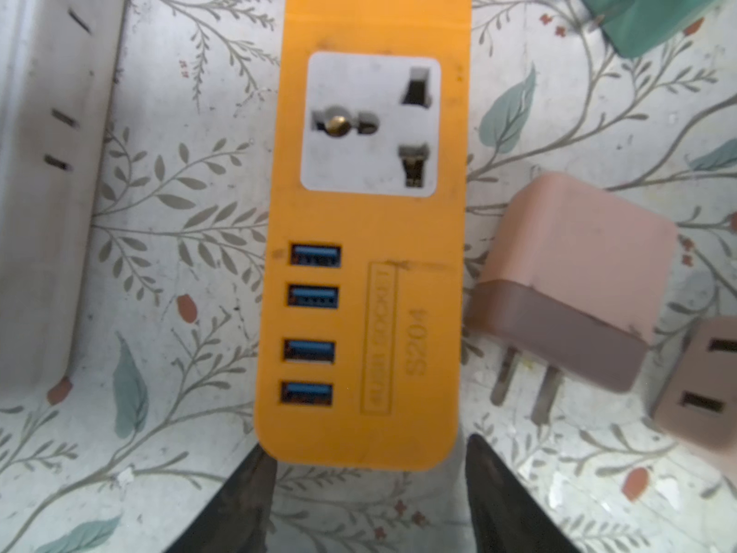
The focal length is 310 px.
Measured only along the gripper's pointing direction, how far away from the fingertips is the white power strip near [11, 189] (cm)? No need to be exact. 2
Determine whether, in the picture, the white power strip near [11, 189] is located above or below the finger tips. above
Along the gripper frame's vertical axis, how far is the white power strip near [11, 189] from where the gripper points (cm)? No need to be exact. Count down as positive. -7
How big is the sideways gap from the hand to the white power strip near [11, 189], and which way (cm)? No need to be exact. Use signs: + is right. -9
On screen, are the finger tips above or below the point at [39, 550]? above
